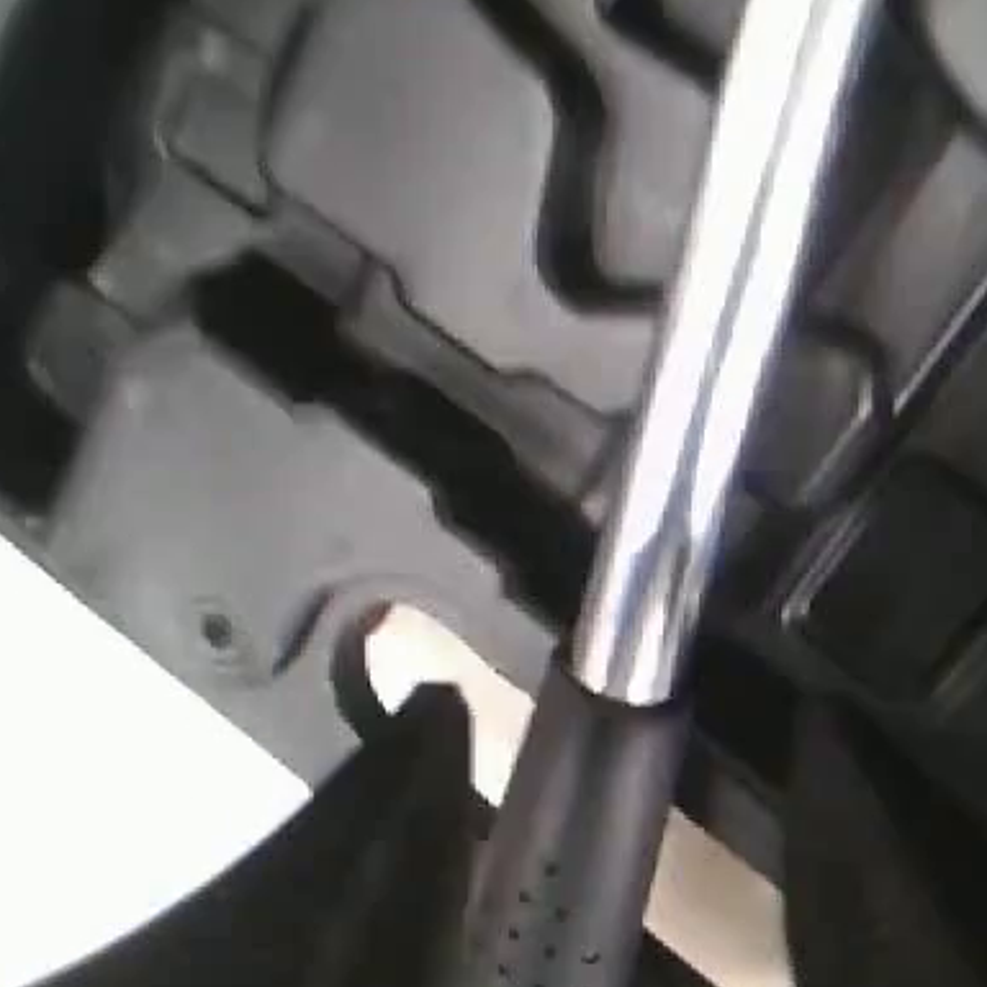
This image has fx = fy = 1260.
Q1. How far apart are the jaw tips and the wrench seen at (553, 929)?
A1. About 17 mm from the wrench seen at (553, 929).

